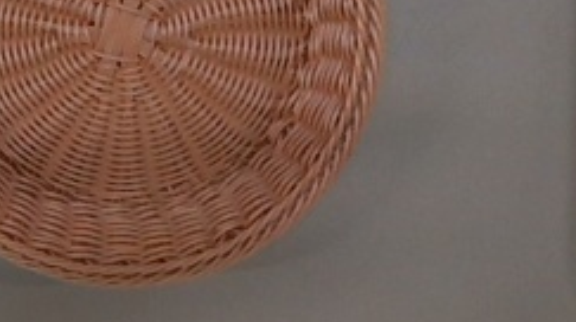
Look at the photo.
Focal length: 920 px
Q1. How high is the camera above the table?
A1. 57.5 centimeters.

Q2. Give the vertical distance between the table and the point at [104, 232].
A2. 2.9 centimeters.

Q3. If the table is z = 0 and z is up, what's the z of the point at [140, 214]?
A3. 2.1 centimeters.

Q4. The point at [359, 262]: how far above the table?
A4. 0.0 centimeters.

